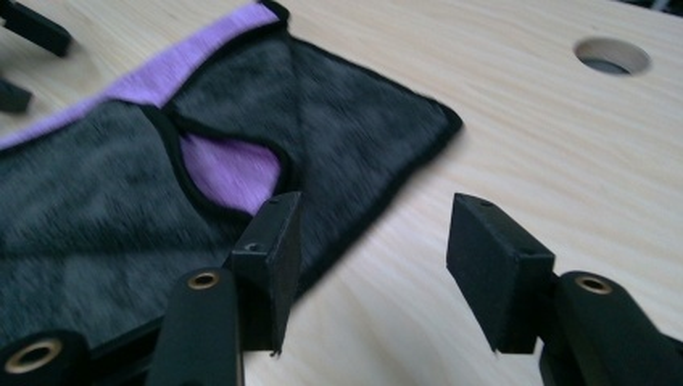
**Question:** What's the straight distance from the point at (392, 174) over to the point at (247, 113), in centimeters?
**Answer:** 10.2 cm

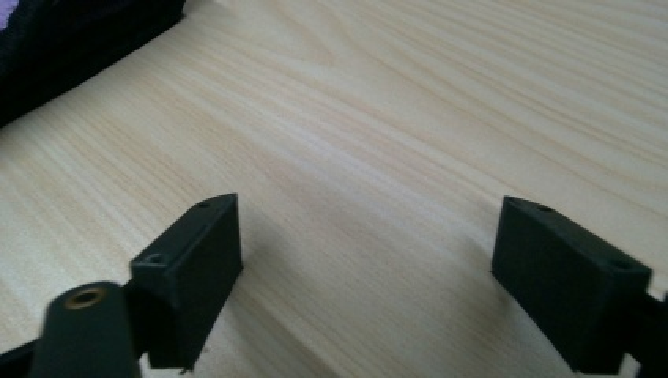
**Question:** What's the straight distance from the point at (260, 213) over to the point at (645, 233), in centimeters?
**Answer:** 12.3 cm

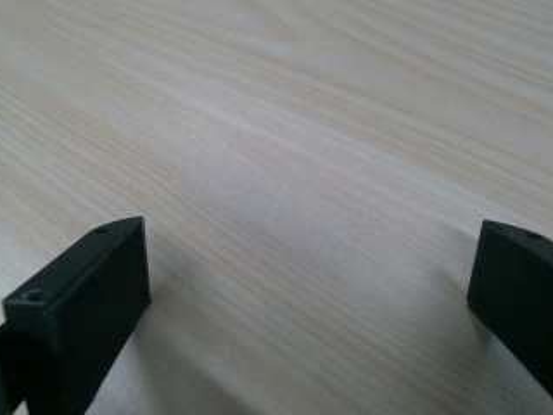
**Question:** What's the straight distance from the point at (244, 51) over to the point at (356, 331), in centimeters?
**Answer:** 11.0 cm

